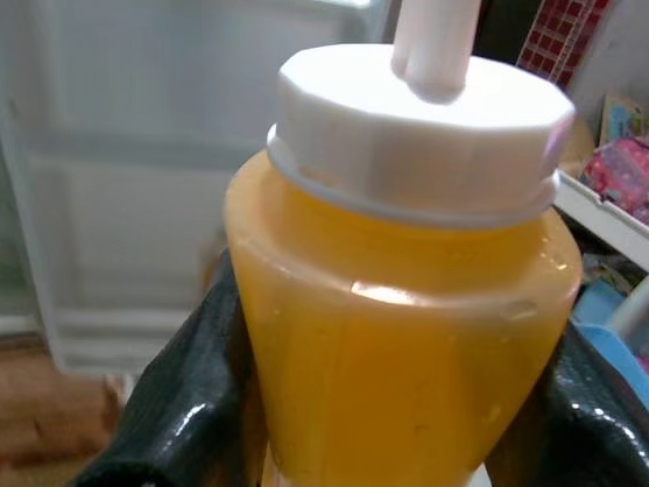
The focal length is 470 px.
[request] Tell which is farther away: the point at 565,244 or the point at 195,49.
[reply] point at 195,49
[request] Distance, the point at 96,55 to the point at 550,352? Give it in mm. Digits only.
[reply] 536
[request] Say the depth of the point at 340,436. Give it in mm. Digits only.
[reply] 63
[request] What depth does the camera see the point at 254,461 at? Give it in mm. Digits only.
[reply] 65
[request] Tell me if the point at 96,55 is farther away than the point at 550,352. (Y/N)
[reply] Y
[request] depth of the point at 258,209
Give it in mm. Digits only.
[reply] 64
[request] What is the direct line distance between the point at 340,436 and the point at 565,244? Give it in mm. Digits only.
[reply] 42
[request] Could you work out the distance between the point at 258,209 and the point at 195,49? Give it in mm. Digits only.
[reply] 485
